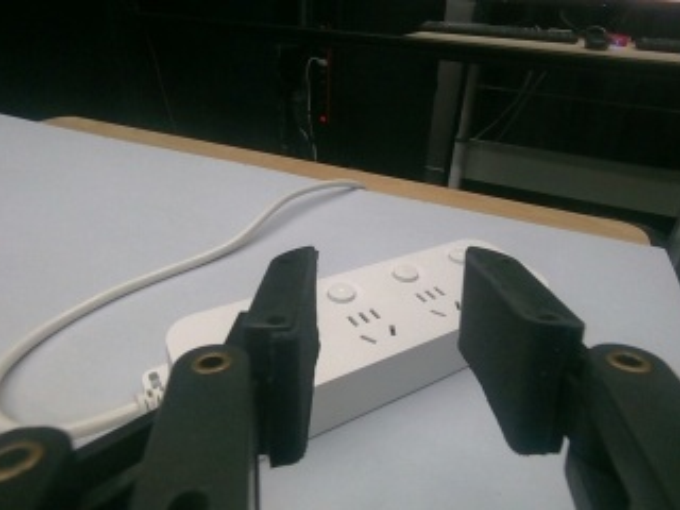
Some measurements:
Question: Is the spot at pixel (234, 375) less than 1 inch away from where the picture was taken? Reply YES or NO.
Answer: NO

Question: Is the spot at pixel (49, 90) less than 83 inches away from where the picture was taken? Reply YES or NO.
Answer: YES

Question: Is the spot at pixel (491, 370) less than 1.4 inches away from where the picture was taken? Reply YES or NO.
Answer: NO

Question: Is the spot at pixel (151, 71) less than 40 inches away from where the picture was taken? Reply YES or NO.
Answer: NO

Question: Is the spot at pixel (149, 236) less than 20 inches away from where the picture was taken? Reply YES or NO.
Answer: YES

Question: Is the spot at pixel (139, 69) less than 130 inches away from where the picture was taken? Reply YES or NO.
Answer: YES

